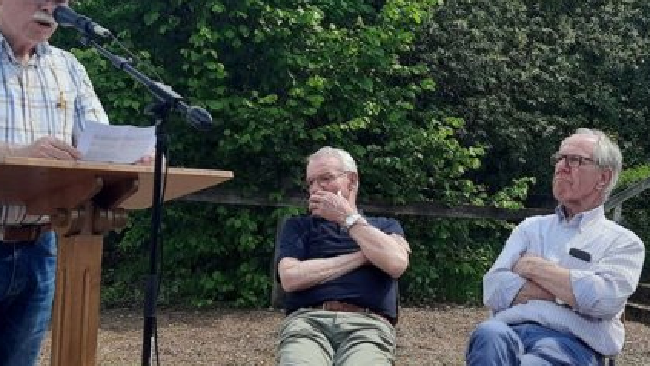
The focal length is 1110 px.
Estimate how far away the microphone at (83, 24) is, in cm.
286.9
